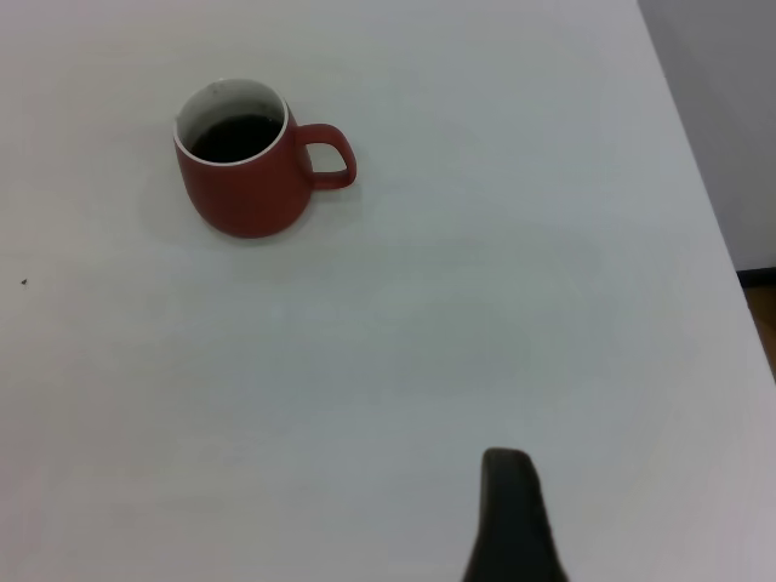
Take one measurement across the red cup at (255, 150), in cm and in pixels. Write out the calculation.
Actual size ≈ 10.9 cm
Opposite edges: (211, 85), (299, 214)
Apparent size = √((299 - 211)² + (214 - 85)²) = 156 px
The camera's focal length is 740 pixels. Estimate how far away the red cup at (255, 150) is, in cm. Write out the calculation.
Distance = focal length · actual size / apparent size = 740 · 10.9 / 156 = 51.7 cm
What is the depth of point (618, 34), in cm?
64.8
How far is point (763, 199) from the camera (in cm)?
107.0
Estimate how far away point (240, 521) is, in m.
0.458
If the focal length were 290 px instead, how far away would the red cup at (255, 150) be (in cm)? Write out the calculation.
Distance = focal length · actual size / apparent size = 290 · 10.9 / 156 = 20.3 cm
